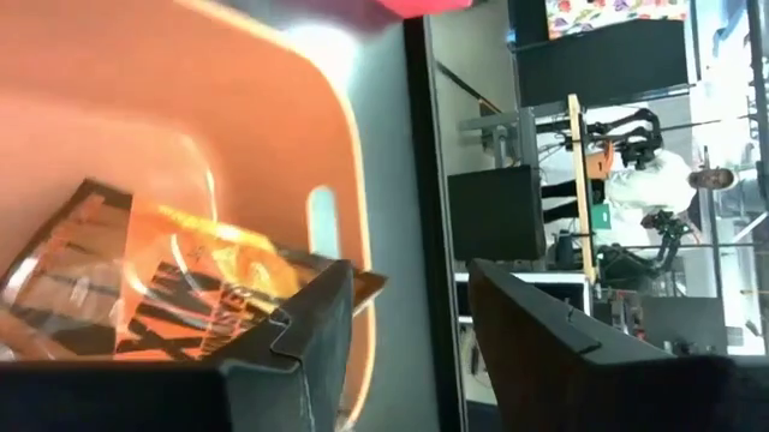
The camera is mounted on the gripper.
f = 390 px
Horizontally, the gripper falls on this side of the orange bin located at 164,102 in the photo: right
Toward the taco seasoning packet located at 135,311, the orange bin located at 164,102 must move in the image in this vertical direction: down.
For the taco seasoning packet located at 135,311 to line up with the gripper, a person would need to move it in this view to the right.
